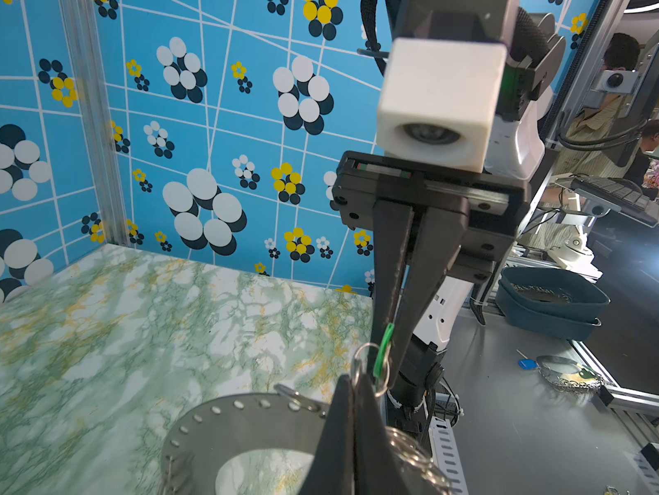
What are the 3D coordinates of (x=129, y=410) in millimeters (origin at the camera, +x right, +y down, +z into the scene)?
(-294, 224, 443)

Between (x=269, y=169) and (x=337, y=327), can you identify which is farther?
(x=269, y=169)

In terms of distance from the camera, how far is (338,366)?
0.568 metres

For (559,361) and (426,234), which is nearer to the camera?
(426,234)

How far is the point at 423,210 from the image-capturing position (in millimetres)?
132

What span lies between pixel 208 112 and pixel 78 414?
1.860 ft

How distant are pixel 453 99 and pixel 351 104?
24.12 inches

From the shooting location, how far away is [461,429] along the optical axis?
0.495 m

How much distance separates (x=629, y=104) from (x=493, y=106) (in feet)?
2.213

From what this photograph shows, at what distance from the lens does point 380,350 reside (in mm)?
122

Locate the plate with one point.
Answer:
(247, 427)

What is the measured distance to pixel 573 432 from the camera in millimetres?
519

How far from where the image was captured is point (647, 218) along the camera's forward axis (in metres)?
0.475

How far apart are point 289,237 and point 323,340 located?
0.937 ft

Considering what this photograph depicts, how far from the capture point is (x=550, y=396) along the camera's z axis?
58.0 cm

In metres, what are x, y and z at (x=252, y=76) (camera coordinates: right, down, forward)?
(-0.168, -0.356, 0.607)

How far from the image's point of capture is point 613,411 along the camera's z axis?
0.573 m

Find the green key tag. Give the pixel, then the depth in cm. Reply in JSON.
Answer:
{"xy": [382, 351], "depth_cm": 12.2}

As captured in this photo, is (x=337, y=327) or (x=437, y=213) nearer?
(x=437, y=213)
